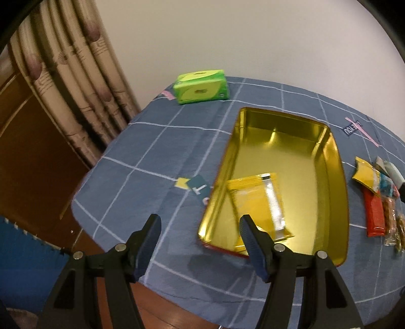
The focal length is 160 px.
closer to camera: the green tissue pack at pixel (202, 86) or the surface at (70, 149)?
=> The green tissue pack at pixel (202, 86)
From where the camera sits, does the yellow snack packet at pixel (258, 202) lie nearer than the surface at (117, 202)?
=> Yes
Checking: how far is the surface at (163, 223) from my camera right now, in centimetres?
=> 20.6 centimetres
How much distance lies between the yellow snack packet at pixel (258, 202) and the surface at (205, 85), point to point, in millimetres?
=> 298 millimetres
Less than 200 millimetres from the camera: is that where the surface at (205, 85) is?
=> No
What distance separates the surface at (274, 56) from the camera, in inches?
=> 13.1 inches
